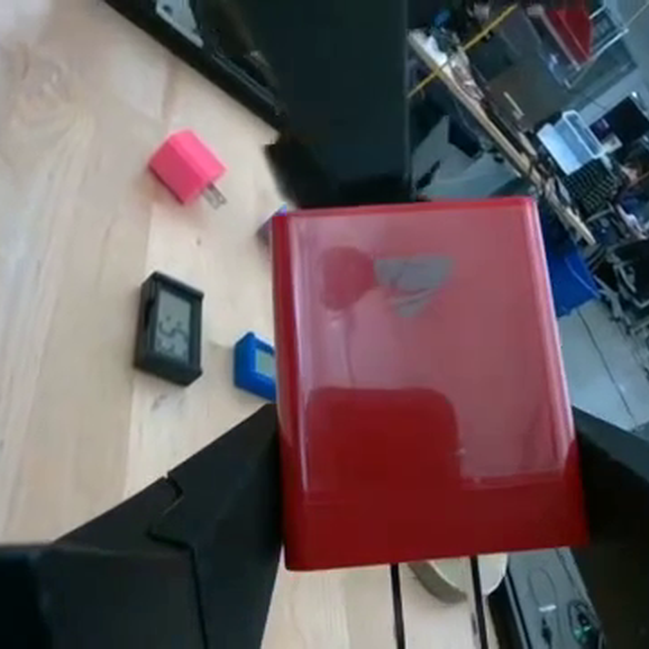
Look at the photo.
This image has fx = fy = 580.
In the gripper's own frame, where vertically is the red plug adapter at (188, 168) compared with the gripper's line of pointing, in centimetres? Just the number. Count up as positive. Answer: 1.6
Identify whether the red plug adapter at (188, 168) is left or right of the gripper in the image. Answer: left
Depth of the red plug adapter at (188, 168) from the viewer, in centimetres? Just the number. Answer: 40.2
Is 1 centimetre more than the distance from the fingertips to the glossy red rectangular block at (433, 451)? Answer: no
